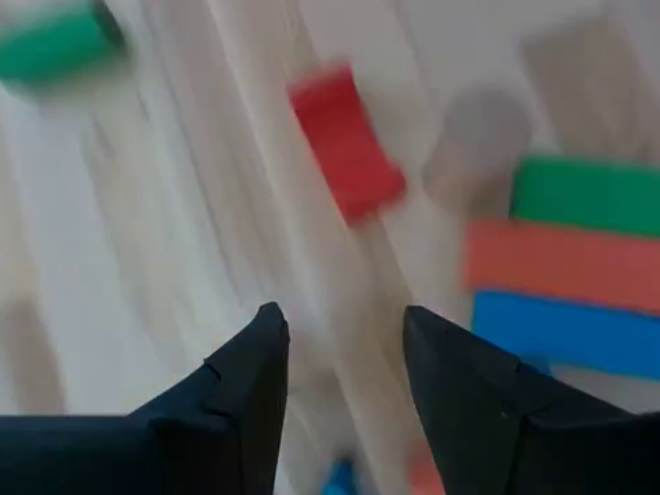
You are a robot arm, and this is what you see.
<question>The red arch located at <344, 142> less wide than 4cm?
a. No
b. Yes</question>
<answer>b</answer>
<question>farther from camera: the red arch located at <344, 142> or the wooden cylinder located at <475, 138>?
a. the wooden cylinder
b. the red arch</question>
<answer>b</answer>
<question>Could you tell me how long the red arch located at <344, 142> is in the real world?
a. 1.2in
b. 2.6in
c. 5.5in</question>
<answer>b</answer>
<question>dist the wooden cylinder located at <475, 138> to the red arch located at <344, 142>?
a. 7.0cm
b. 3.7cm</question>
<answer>a</answer>
